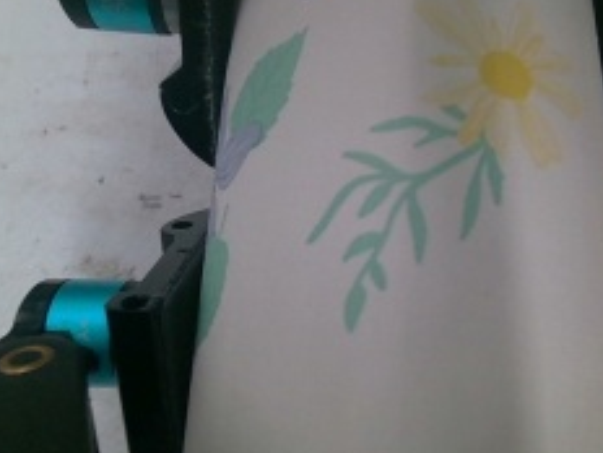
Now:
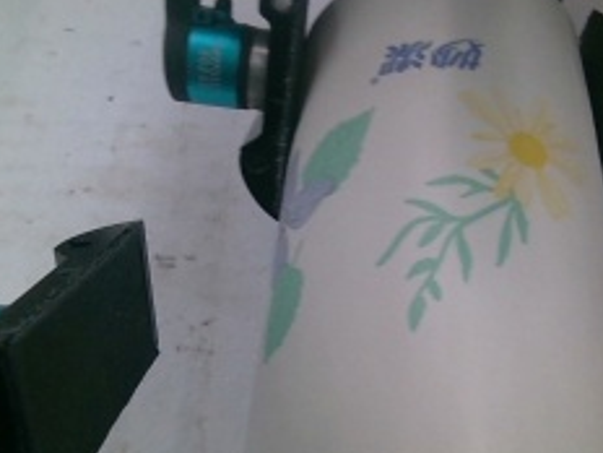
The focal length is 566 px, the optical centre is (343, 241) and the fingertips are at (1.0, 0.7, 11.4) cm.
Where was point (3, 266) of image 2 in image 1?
out of view
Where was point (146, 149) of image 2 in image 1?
[121, 80]
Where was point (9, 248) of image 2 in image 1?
out of view
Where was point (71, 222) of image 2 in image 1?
[48, 164]
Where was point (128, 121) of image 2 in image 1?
[100, 49]
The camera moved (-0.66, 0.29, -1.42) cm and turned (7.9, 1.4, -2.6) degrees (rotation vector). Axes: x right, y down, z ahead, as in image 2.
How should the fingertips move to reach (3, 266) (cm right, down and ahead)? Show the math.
Same point in image 1: out of view, so can't triangulate
Depth by eye ≈ 22.0 cm
Right of the camera = (x - centre x) × depth / focal length = (3 - 343) × 22.0 / 566 = -13.2 cm
Down from the camera = (y - centre y) × depth / focal length = (266 - 241) × 22.0 / 566 = 1.0 cm
Offset = (right, down, depth) - fingertips = (-13.2, 1.0, 22.0) - (1.0, 0.7, 11.4) = (-14.2, 0.3, 10.6) cm
If I closed now, would that point be between the fingertips? no
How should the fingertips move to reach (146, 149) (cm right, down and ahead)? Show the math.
Same point in image 1: (121, 80)
Lens distortion: small
Without the rotation = (121, 80) rotated by (-7.9, -1.4, 2.6) degrees = (118, 151)
Disparity in x = 118 - 146 = -28 px
Pixels from centre = 118 - 343 = -225 px
Depth = (focal length × move right - pixels from centre × move ahead) / disparity = (566 × (-0.66) - (-225) × (-1.42)) / (-28) = (-373.56 - 319.5) / (-28) = -693.06 / (-28) = 24.8 cm
Right of the camera = (x - centre x) × depth / focal length = (146 - 343) × 24.8 / 566 = -8.6 cm
Down from the camera = (y - centre y) × depth / focal length = (149 - 241) × 24.8 / 566 = -4.0 cm
Offset = (right, down, depth) - fingertips = (-8.6, -4.0, 24.8) - (1.0, 0.7, 11.4) = (-9.6, -4.7, 13.4) cm
If I closed now, would that point be between the fingertips? no
